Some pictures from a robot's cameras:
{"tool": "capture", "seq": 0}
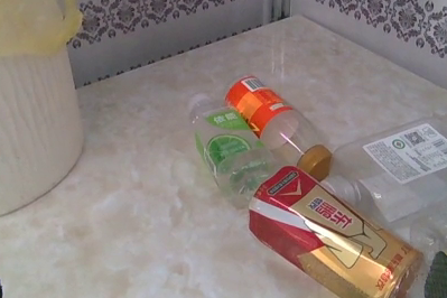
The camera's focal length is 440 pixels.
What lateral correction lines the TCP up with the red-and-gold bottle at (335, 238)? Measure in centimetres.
Right: 9.8 centimeters

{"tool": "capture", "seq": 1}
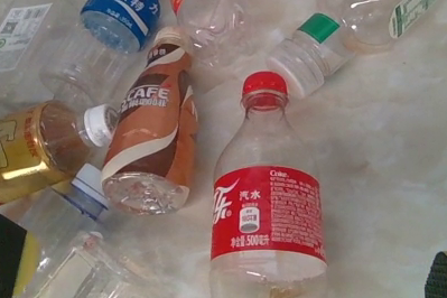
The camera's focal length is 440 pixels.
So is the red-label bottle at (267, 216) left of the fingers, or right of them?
Right

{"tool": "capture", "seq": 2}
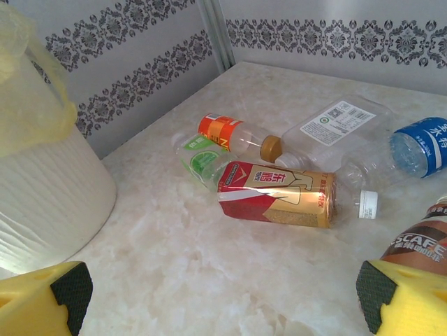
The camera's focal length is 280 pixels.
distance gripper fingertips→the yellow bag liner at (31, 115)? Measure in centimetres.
33.6 centimeters

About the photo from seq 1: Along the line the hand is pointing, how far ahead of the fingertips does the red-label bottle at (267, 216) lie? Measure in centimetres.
10.5 centimeters

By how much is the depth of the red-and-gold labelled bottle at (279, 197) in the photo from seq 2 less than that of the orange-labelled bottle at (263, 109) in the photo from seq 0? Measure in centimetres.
19.1 centimeters

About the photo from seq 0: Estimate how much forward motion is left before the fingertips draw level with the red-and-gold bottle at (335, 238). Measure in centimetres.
19.9 centimeters

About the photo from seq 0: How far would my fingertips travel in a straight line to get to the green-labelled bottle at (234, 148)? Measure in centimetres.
36.0 centimeters

